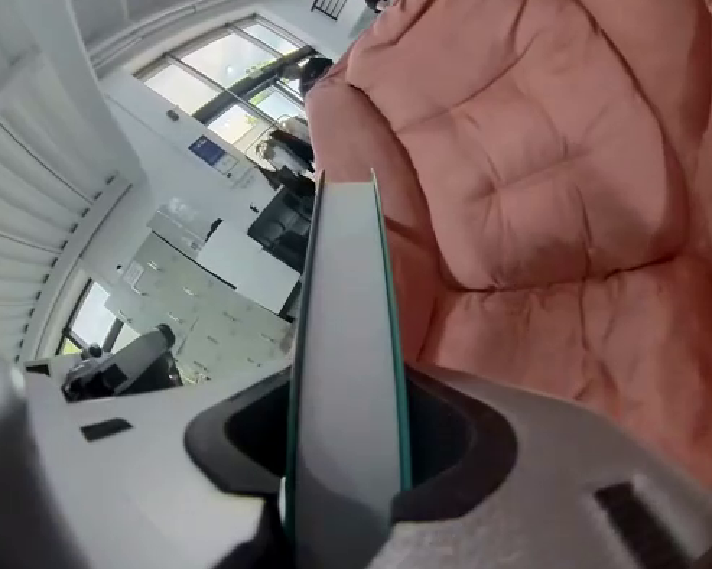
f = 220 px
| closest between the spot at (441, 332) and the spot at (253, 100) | the spot at (441, 332) |
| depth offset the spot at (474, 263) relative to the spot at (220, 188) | -1.947 m |
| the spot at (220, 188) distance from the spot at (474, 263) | 2.943 m |
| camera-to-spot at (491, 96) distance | 0.199 m |
